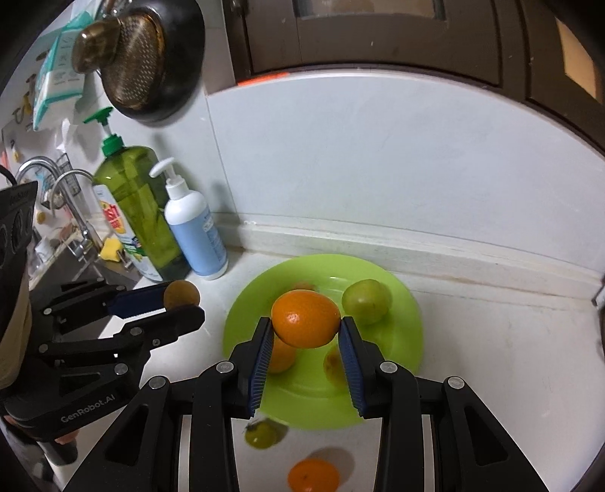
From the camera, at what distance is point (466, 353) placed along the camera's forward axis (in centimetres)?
20.7

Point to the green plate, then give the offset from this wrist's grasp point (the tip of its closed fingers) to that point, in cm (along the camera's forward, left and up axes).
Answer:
[408,341], offset (8.7, -10.6, -4.8)

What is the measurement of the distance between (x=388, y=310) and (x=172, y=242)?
309 millimetres

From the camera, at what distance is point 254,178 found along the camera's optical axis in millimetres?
296

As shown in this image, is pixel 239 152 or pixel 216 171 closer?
pixel 239 152

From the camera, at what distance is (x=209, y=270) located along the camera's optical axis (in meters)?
0.318

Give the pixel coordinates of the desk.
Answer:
(511, 360)

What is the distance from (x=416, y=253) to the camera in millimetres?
278

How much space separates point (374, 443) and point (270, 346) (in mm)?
160

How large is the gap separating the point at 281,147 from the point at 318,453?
327mm

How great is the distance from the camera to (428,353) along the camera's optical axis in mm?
219

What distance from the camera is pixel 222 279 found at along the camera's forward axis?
337 mm

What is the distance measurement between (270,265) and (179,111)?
0.271m

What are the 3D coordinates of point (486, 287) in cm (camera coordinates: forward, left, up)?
(26.4, -26.3, -3.9)

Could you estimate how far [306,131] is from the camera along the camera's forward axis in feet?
0.758

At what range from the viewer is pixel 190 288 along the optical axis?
0.449 feet

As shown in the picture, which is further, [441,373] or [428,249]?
[428,249]

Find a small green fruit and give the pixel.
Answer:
(261, 433)

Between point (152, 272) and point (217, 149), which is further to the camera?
point (152, 272)

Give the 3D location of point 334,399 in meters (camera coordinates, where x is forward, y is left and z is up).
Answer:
(0.189, -0.027, -0.130)
